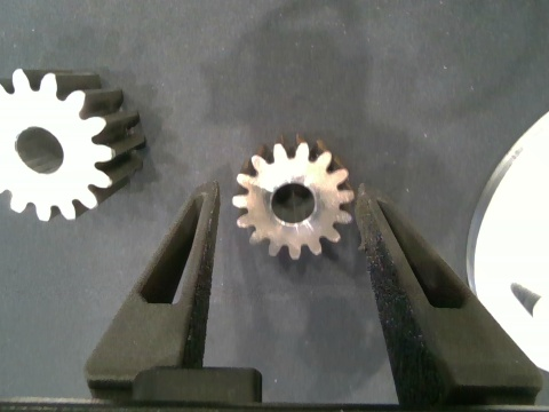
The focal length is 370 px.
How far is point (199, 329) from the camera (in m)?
0.085
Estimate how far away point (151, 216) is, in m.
0.162
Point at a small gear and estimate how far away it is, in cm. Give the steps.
Location: (77, 133)
Opposite edges: (51, 211), (58, 71)
Apparent span = √((58 − 51)² + (211 − 71)²) = 140 px
True span ≈ 4.8 cm
Distance from the camera = focal length × true span / apparent span = 370 × 4.8 / 140 = 12.7 cm
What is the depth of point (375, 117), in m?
0.142
